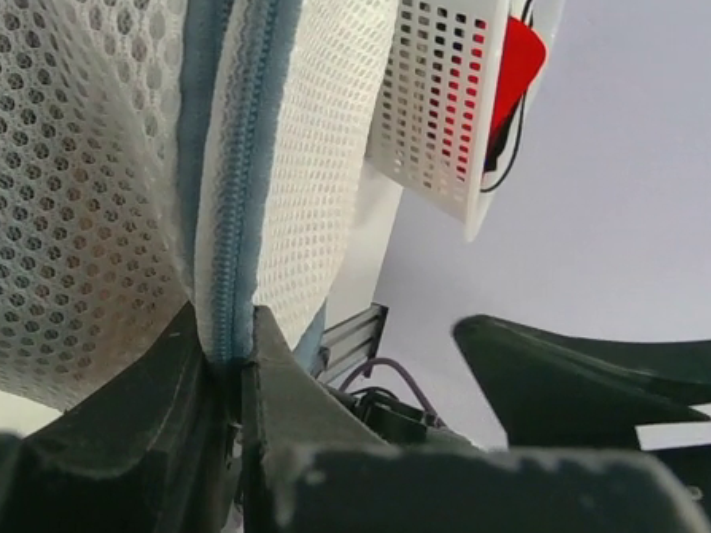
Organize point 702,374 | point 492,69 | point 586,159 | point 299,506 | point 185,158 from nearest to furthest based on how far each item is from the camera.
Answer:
1. point 299,506
2. point 185,158
3. point 702,374
4. point 492,69
5. point 586,159

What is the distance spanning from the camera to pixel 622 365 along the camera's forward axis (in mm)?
269

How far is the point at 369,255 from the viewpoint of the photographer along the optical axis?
73.2 centimetres

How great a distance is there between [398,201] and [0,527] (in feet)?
2.472

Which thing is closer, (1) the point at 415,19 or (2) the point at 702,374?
(2) the point at 702,374

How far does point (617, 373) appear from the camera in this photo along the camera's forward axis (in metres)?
0.268

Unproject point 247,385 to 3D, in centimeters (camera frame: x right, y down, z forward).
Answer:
(-1.5, 1.7, 9.6)

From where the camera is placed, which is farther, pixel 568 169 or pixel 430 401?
pixel 430 401

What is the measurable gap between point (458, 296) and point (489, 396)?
57.0 centimetres

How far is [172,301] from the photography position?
13.0 centimetres

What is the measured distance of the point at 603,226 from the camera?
0.792m

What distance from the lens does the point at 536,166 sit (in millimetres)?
808

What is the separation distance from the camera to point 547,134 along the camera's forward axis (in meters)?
0.802

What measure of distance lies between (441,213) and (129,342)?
727 mm

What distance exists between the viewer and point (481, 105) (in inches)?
19.03

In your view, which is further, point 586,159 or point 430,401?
point 430,401

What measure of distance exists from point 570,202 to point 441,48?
376 millimetres

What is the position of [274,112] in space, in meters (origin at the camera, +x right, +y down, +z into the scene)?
(-0.011, -0.021, 0.094)

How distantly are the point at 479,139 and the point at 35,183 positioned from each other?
0.418 metres

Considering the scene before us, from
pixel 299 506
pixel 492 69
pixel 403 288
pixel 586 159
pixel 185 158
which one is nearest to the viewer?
pixel 299 506

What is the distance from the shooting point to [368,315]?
0.811 metres

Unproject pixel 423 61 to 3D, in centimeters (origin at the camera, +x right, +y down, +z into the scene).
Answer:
(4.7, -14.7, 49.7)

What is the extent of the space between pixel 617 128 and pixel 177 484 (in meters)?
0.785
